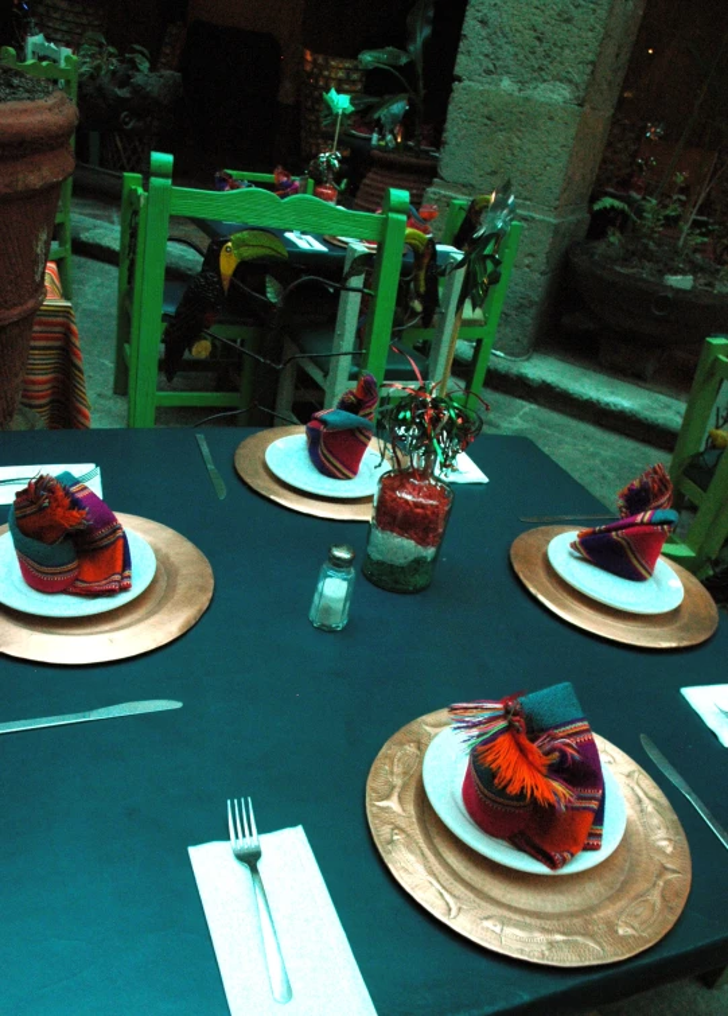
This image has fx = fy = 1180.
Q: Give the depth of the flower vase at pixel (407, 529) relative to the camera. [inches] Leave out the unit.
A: 55.3
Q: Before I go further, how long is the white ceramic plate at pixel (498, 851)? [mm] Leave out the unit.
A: 193
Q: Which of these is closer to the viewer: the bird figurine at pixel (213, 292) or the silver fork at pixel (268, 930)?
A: silver fork
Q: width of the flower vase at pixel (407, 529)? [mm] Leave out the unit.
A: 86
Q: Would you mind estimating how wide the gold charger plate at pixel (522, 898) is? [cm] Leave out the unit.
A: 29.2
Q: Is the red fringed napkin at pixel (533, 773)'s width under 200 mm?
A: Yes
